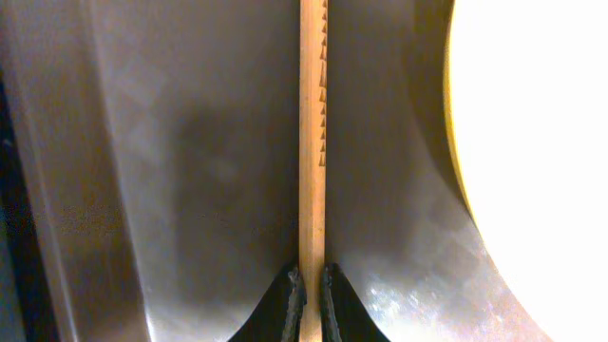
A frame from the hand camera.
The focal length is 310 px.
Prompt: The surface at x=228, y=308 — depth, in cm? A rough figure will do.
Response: 10 centimeters.

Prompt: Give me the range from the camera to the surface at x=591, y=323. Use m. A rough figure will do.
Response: 0.10 meters.

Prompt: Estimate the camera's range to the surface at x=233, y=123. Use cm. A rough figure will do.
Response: 9 centimeters.

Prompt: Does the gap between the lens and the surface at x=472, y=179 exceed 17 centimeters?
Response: No.

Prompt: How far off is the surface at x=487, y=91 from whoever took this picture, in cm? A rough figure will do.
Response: 9 centimeters.

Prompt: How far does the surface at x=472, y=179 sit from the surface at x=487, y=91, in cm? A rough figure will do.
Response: 3 centimeters.

